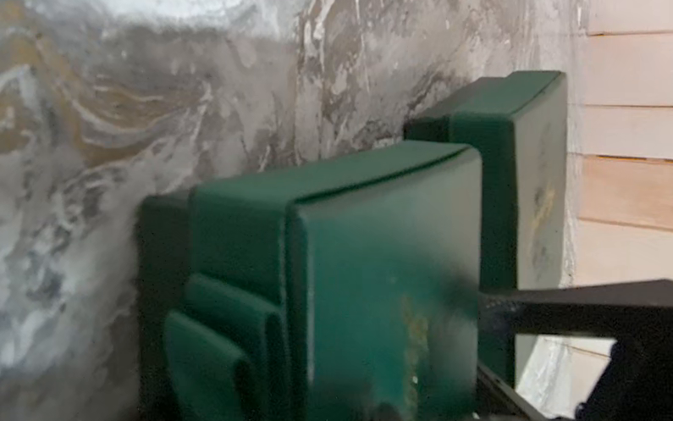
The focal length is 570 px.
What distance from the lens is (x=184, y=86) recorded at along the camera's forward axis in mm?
95

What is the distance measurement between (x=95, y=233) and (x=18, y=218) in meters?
0.01

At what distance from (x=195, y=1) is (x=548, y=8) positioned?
32.7cm

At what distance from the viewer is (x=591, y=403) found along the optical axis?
0.18 meters

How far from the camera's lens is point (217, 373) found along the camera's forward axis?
7.8cm

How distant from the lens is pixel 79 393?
0.284 ft

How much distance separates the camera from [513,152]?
17.9cm

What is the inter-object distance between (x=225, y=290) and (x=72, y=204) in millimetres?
25

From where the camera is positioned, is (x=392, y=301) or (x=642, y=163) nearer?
(x=392, y=301)

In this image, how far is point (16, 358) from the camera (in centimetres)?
7.6

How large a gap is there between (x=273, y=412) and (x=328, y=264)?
0.73 inches

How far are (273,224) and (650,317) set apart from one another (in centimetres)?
13.1

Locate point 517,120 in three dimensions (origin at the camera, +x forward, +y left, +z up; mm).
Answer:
(181, -54, 27)

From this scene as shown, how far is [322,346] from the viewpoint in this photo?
0.262 ft

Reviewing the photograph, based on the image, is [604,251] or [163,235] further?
[604,251]

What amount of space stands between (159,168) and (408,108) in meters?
0.11

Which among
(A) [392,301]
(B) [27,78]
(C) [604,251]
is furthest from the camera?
(C) [604,251]

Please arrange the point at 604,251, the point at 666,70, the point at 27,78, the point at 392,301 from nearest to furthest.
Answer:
1. the point at 27,78
2. the point at 392,301
3. the point at 666,70
4. the point at 604,251

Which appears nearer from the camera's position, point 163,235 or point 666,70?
point 163,235

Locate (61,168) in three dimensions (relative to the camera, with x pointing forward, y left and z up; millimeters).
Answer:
(77, 39, 5)

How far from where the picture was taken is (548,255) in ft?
0.77

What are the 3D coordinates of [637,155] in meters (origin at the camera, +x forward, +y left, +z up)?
(0.618, -0.300, 0.057)

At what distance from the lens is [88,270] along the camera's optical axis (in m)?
0.08
